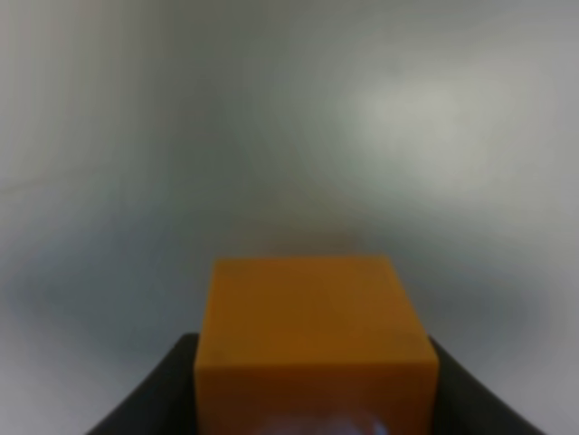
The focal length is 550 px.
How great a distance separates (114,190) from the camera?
0.512 ft

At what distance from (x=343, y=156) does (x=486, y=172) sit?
0.036 metres

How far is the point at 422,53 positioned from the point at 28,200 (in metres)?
0.116

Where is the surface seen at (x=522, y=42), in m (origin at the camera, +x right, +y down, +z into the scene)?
(0.054, -0.040, 0.129)

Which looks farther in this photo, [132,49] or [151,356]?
[151,356]

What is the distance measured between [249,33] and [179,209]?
0.170 ft

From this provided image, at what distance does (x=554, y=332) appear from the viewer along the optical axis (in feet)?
0.489

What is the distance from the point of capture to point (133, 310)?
167mm

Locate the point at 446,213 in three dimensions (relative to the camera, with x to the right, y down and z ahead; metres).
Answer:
(0.041, 0.000, 0.144)

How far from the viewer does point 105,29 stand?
0.457 ft

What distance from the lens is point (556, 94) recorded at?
0.430 feet

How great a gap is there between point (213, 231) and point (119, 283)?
0.112ft

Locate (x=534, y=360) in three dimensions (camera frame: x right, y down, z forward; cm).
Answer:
(6.7, 4.0, 15.2)

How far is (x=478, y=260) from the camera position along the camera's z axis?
0.147m

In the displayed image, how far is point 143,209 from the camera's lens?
0.157 meters

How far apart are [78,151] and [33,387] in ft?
0.261

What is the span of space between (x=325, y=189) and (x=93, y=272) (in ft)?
0.243

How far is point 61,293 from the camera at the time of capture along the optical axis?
0.168 m

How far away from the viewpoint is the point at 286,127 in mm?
142

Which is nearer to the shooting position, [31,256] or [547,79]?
[547,79]
